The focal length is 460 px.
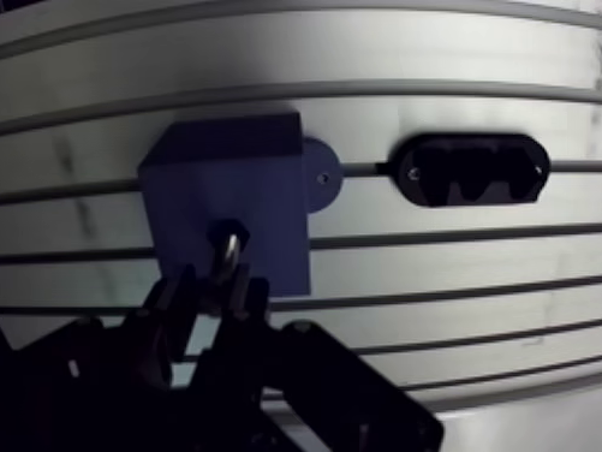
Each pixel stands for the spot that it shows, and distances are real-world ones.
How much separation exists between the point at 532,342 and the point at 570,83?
21.9 centimetres

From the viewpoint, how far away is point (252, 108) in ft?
0.83

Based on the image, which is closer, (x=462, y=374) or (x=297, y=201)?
(x=297, y=201)

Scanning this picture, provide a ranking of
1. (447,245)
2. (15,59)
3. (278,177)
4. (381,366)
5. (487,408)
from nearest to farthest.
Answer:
(278,177)
(15,59)
(447,245)
(381,366)
(487,408)

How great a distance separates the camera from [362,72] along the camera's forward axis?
0.24 metres

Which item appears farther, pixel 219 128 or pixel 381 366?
pixel 381 366

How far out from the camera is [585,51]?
23.4 centimetres

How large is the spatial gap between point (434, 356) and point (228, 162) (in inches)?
9.77

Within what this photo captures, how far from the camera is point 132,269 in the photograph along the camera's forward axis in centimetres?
30.6

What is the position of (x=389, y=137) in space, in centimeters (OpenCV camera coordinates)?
(5.2, -5.2, 26.4)

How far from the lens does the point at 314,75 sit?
0.24 metres

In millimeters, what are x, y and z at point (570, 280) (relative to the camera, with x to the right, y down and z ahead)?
(217, 43, 324)

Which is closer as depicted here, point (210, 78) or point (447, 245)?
point (210, 78)

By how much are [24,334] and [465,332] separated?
0.37m

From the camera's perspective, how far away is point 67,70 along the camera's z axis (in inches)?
9.30

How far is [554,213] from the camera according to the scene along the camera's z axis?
0.949 ft

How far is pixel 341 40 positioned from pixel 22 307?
0.32 meters

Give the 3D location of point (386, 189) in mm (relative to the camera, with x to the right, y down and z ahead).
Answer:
(52, -23, 280)

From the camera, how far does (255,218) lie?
0.21 m

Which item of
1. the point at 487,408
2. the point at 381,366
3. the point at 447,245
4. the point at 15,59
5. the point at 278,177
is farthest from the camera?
the point at 487,408

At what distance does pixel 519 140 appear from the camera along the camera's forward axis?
0.26m

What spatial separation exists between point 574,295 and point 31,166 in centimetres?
41.8

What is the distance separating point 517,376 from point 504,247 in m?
0.15
